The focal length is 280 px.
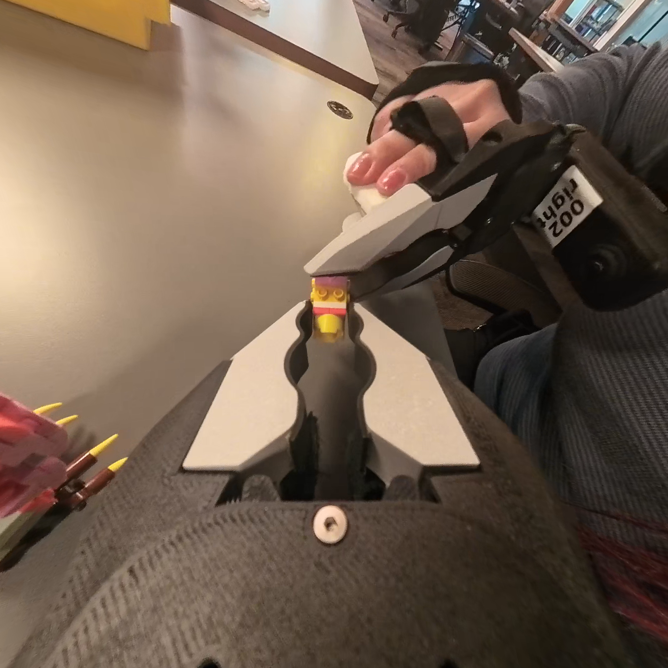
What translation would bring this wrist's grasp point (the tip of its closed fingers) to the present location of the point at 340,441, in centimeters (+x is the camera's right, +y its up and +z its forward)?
(0.4, -7.6, 0.6)

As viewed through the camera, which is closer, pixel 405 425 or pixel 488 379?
pixel 405 425

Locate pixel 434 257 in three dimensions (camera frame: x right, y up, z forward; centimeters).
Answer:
(6.3, 4.8, 17.5)

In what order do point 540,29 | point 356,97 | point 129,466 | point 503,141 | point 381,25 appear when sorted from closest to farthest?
point 129,466 → point 503,141 → point 356,97 → point 381,25 → point 540,29

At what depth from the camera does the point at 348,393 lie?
17.4 centimetres

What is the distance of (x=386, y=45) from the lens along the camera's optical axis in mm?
2986

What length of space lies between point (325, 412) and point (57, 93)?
0.28 meters

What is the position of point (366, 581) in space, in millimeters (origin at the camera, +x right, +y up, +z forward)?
(5, -39, 44)

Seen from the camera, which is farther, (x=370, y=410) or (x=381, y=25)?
(x=381, y=25)

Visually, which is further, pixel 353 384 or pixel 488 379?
pixel 488 379

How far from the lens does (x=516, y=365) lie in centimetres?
27.4

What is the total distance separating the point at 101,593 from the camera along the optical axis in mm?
43

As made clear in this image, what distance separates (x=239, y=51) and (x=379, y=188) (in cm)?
33.9

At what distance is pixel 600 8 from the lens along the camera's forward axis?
3.67 m

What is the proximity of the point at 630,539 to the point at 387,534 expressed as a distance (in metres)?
0.20

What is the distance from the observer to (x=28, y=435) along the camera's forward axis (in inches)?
2.33

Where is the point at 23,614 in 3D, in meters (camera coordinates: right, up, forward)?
(-0.100, -0.090, 0.090)

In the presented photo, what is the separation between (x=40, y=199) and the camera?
155 mm

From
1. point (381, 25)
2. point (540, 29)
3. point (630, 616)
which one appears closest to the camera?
point (630, 616)

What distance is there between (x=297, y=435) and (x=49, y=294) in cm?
15.1

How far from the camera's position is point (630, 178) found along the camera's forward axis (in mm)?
149

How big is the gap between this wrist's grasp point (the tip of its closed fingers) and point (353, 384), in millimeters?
56

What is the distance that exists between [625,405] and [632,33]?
611.4 cm

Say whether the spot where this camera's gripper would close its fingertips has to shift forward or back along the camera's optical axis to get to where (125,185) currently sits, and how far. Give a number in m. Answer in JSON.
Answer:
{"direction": "forward", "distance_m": 0.029}

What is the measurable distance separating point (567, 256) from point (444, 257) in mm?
70

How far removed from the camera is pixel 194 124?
23.5cm

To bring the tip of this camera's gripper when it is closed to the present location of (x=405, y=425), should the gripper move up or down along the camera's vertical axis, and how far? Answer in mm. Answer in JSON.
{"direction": "down", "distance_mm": 39}
